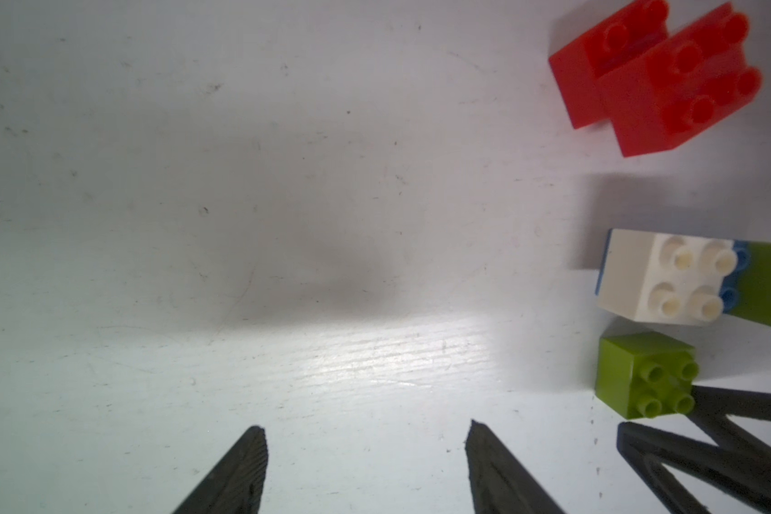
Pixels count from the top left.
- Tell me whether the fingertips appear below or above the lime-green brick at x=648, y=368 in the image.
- Below
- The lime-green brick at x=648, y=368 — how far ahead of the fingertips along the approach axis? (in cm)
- 4.2 cm
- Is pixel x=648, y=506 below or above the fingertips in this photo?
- Below
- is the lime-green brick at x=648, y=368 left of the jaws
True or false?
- False
